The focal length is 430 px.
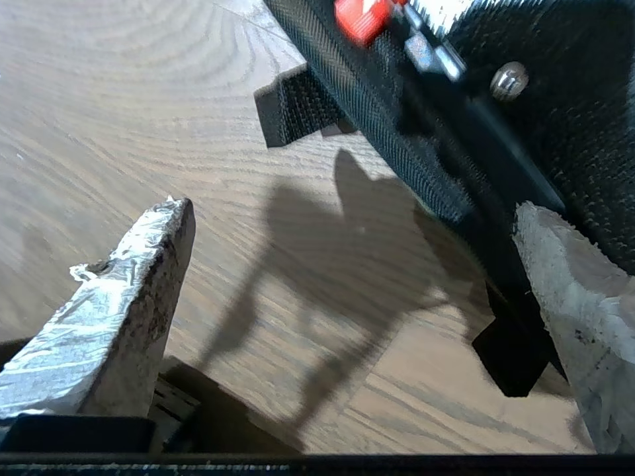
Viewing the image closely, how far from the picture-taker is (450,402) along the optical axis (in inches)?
13.25

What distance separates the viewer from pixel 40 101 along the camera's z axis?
1.172 ft

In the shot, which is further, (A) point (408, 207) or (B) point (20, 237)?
(B) point (20, 237)

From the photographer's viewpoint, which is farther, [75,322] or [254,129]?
[254,129]

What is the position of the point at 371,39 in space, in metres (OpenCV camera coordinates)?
(0.018, -0.065, 0.140)

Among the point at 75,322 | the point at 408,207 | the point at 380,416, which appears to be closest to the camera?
the point at 75,322

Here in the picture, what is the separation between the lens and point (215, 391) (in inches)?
16.14

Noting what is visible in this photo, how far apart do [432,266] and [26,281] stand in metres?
0.403

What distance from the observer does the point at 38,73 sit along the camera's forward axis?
1.144 ft

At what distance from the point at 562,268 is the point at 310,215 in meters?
0.233

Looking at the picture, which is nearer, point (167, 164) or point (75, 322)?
point (75, 322)

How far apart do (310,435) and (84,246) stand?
274 millimetres

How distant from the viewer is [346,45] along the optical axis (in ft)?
0.469

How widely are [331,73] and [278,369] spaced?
0.955 ft

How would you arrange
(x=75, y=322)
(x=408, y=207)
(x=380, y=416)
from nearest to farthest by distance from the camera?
(x=75, y=322) < (x=408, y=207) < (x=380, y=416)

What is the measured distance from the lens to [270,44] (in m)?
0.285

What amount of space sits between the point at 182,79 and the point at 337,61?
204 mm

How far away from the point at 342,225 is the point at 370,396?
0.501 ft

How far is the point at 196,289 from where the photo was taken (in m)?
0.375

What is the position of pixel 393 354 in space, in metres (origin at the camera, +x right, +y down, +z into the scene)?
(0.060, 0.092, 0.337)

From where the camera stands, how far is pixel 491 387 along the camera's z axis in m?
0.320

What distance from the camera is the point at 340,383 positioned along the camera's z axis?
363 millimetres

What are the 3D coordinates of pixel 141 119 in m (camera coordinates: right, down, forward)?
(-0.138, -0.092, 0.334)
